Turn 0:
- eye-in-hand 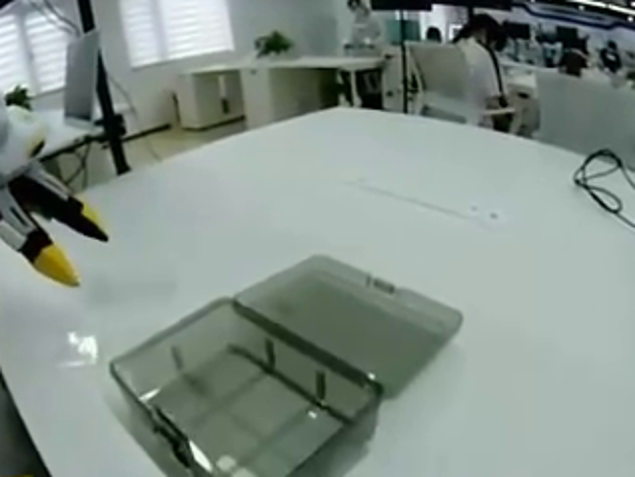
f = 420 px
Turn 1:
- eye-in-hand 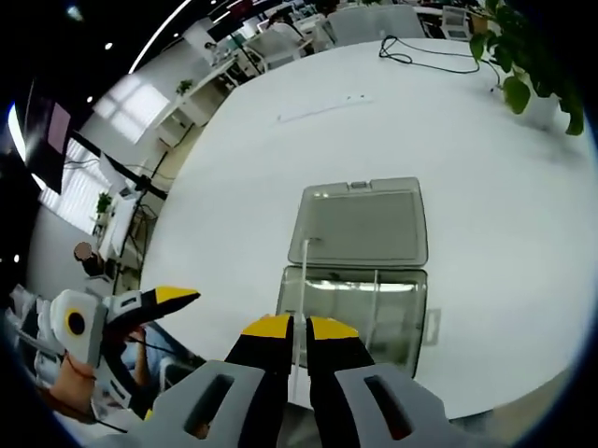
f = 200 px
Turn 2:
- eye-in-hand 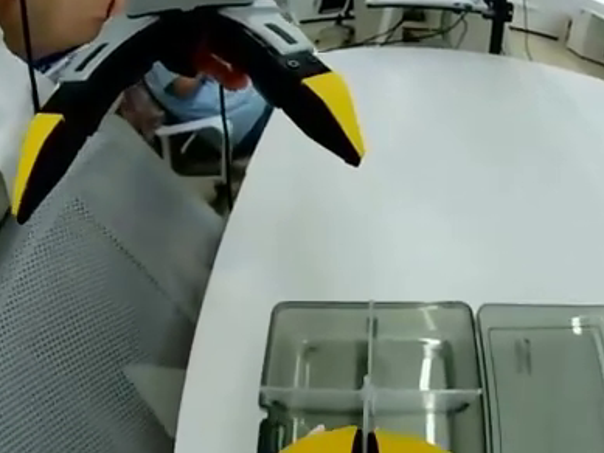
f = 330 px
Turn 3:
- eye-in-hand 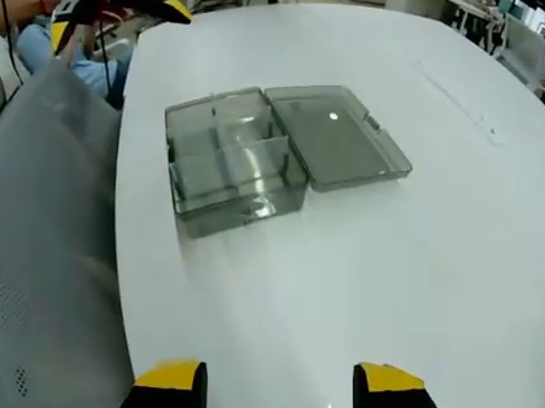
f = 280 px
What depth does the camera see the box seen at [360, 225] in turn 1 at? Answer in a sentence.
It's about 23.5 cm away.

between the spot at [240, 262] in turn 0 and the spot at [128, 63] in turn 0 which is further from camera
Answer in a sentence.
It's the spot at [128, 63] in turn 0.

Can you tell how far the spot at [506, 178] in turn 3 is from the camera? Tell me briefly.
Maybe 30.8 cm.

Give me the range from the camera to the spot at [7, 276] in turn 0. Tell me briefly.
49.1 cm, roughly.

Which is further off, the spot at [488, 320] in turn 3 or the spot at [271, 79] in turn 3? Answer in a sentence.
I'd go with the spot at [271, 79] in turn 3.

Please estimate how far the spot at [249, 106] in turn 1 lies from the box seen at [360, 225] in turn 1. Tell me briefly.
Roughly 67.2 cm.

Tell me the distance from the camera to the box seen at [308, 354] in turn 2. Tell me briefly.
Estimated at 21.1 cm.

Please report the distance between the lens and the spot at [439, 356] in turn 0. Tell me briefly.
33.6 cm.

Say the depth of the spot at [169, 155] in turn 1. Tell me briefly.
Approximately 376.7 cm.

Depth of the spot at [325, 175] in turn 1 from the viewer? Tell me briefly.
Somewhere near 32.5 cm.

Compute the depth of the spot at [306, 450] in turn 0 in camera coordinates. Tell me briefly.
Estimated at 25.5 cm.

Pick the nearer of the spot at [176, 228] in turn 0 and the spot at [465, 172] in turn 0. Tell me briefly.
the spot at [176, 228] in turn 0

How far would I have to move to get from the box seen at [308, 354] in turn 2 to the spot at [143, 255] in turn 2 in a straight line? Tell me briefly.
Just about 16.0 cm.

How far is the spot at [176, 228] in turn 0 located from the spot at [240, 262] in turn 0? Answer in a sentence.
It comes to 15.3 cm.

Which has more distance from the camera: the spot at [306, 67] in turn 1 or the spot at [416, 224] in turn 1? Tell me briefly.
Farther: the spot at [306, 67] in turn 1

